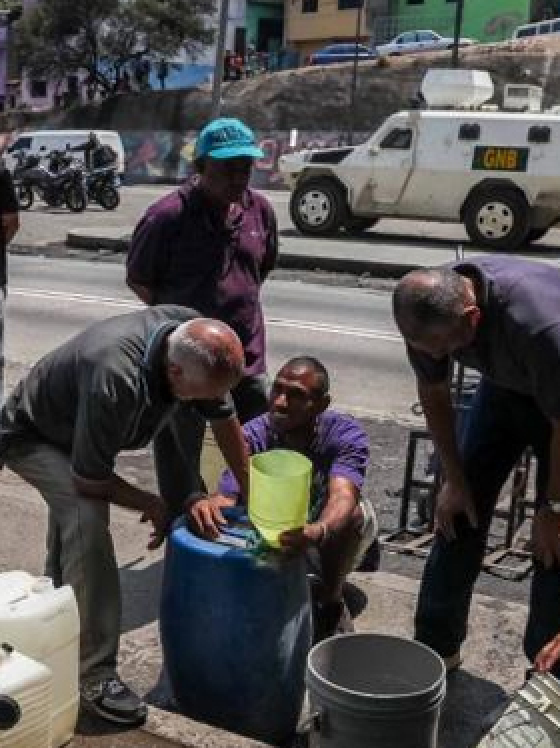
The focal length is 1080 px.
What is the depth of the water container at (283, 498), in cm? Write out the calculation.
Edge pixels: (281, 449), (276, 549)
Real size ≈ 29.3 cm
Apparent size = √((281 - 276)² + (549 - 449)²) = 100 px
Depth = focal length × real size / apparent size = 1080 × 29.3 / 100 = 316.4 cm
